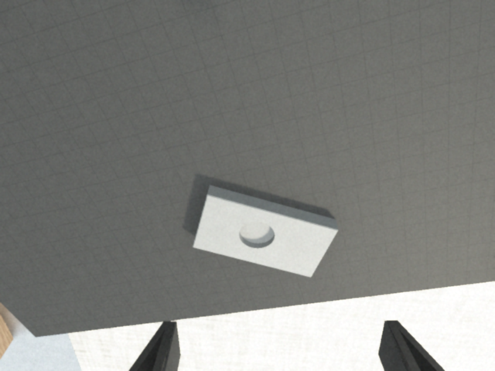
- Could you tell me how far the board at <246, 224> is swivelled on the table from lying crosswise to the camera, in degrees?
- 16°
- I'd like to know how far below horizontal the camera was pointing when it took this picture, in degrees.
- 55°
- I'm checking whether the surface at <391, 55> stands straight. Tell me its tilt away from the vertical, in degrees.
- 90°
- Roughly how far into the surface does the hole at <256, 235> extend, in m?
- 0.004 m
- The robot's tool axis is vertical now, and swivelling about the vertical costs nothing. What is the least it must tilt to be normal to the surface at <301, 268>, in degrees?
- 0°
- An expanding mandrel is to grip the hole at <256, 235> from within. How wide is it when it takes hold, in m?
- 0.021 m
